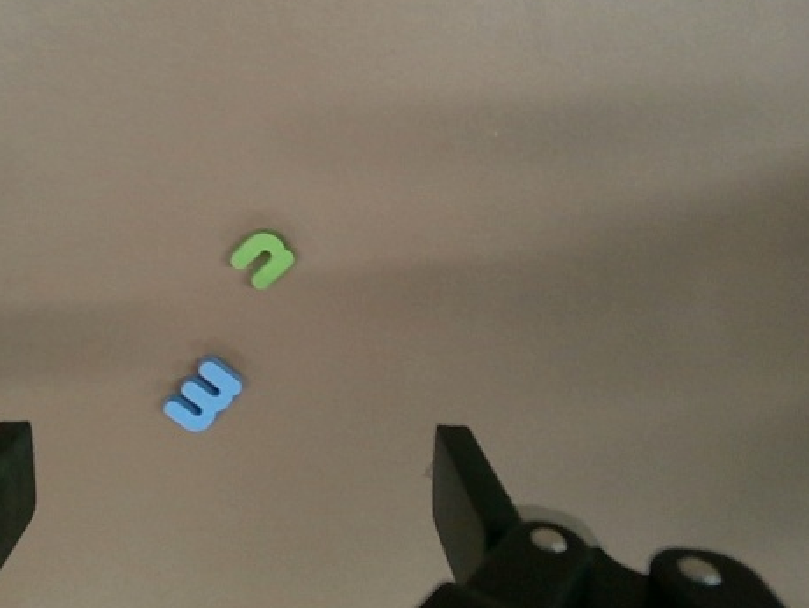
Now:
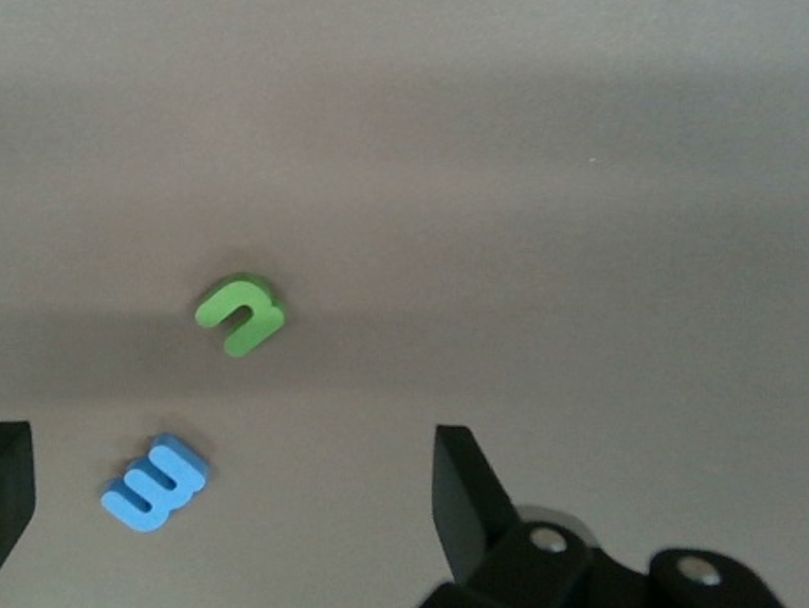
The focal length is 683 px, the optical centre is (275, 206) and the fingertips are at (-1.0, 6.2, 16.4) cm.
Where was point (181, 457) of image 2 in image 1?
[223, 370]
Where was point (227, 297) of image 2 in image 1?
[252, 246]
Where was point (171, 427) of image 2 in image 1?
[213, 350]
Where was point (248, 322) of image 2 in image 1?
[268, 262]
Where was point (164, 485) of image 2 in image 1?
[210, 393]
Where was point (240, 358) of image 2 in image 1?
[264, 290]
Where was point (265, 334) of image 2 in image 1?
[282, 270]
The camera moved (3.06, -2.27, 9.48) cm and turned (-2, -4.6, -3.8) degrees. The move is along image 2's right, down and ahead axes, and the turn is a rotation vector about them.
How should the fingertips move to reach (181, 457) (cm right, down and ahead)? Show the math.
Match in image 1: (223, 370)
Lens distortion: small
With the camera's turn undone = (223, 370) rotated by (2, 4.6, 3.8) degrees = (268, 343)
Disparity in y = 343 − 457 = -114 px
Pixels from centre = 343 − 206 = 137 px
Depth = (focal length × move down − pixels from centre × move ahead) ÷ disparity = (683 × (-2.27) − 137 × 9.48) ÷ (-114) = (-1550.41 − 1298.76) ÷ (-114) = -2849.17 ÷ (-114) = 25.0 cm
Right of the camera = (x − centre x) × depth ÷ focal length = (181 − 275) × 25.0 ÷ 683 = -3.4 cm
Down from the camera = (y − centre y) × depth ÷ focal length = (457 − 206) × 25.0 ÷ 683 = 9.2 cm
Offset = (right, down, depth) − fingertips = (-3.4, 9.2, 25.0) − (-1.0, 6.2, 16.4) = (-2.4, 3.0, 8.6) cm
Between the fingers? no
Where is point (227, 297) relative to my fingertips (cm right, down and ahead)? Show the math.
Match in image 1: (252, 246)
Lens distortion: small
With the camera's turn undone = (252, 246) rotated by (2, 4.6, 3.8) degrees = (305, 222)
Disparity in x = 305 − 227 = 78 px
Pixels from centre = 305 − 275 = 30 px
Depth = (focal length × move right − pixels from centre × move ahead) ÷ disparity = (683 × 3.06 − 30 × 9.48) ÷ 78 = (2089.98 − 284.4) ÷ 78 = 1805.58 ÷ 78 = 23.1 cm
Right of the camera = (x − centre x) × depth ÷ focal length = (227 − 275) × 23.1 ÷ 683 = -1.6 cm
Down from the camera = (y − centre y) × depth ÷ focal length = (297 − 206) × 23.1 ÷ 683 = 3.1 cm
Offset = (right, down, depth) − fingertips = (-1.6, 3.1, 23.1) − (-1.0, 6.2, 16.4) = (-0.6, -3.1, 6.7) cm
Between the fingers? no
